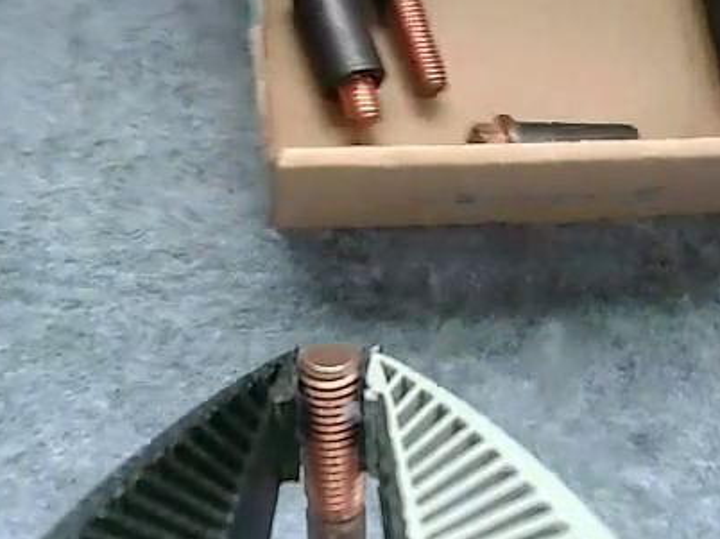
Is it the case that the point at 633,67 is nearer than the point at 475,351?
No

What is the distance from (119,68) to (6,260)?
0.194 ft

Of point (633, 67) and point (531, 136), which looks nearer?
point (531, 136)

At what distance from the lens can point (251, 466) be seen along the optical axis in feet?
0.33

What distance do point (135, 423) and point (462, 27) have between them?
0.456 feet

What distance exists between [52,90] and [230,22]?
5.1 centimetres

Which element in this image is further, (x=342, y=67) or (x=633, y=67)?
(x=633, y=67)

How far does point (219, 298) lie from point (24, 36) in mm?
89

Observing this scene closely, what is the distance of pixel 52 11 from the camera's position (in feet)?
0.72

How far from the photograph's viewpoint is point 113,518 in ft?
0.29

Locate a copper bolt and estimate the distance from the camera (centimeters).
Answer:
[335, 529], 12.5 centimeters

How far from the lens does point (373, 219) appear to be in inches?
8.15

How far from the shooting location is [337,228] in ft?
0.70

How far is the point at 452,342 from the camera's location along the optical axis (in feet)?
0.69

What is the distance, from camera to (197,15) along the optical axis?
0.22 m

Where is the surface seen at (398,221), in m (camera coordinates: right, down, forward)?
(0.010, -0.013, 0.210)

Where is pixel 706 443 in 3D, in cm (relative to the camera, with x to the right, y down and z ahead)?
(9.0, 4.5, 21.2)

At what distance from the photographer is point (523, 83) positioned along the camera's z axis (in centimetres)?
22.7
